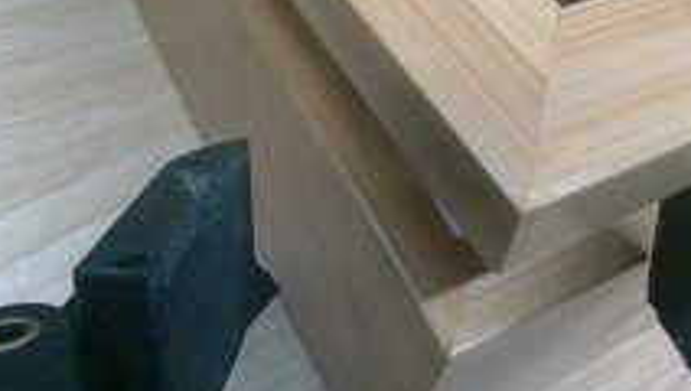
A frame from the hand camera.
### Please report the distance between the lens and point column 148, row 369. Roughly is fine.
0.07 metres.

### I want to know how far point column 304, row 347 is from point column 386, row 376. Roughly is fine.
0.05 metres.

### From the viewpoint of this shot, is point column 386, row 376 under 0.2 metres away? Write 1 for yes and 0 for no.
1

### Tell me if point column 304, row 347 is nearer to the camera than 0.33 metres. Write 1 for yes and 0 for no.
1

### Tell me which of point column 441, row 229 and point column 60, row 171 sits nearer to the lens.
Point column 441, row 229.

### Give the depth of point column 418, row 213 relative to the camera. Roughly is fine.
0.09 metres.

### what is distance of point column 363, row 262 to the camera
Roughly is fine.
0.09 metres.

